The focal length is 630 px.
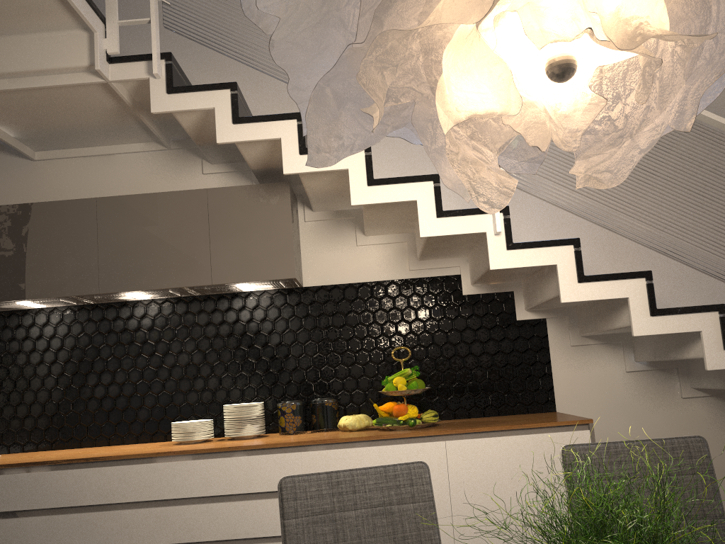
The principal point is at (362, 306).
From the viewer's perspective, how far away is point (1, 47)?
2.86 metres

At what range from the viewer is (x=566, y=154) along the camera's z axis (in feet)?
9.02

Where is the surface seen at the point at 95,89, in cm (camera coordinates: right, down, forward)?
(-130, -106, 307)

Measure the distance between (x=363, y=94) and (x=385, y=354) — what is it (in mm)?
2413

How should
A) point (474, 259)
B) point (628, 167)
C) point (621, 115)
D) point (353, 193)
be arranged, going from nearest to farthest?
1. point (628, 167)
2. point (621, 115)
3. point (353, 193)
4. point (474, 259)

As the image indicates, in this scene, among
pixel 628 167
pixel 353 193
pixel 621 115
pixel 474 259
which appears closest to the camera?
pixel 628 167

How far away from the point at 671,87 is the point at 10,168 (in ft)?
12.5

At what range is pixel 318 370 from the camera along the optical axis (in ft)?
11.8

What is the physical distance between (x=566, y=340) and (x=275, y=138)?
198cm

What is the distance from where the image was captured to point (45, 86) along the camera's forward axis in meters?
2.90

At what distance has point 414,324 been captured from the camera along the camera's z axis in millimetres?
3615

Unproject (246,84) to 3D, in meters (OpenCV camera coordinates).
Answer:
(-0.70, -1.35, 3.82)

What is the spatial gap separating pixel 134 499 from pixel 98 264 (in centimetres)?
124

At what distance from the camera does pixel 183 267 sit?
333 cm

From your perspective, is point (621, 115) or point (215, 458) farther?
point (215, 458)

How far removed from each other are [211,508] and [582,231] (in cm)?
254

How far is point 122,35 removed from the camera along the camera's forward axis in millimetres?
3867

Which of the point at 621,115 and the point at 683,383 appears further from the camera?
the point at 683,383

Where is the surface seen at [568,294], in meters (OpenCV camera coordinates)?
(0.90, -0.05, 2.74)

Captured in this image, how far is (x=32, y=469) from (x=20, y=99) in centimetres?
182

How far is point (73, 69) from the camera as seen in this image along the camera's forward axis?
286 centimetres

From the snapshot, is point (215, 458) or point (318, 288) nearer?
point (215, 458)

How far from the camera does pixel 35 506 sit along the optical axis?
2.96 m
